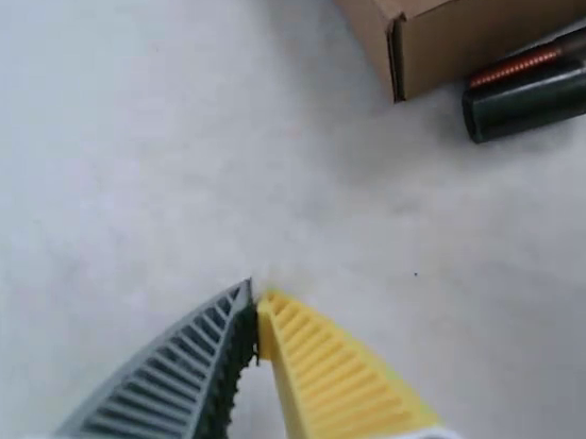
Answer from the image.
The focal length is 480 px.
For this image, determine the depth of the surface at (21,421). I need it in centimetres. 19.9 centimetres.
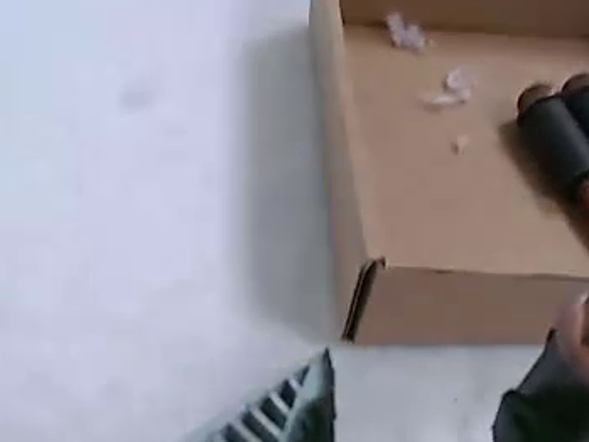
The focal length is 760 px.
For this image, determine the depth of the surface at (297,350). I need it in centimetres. 25.1 centimetres.
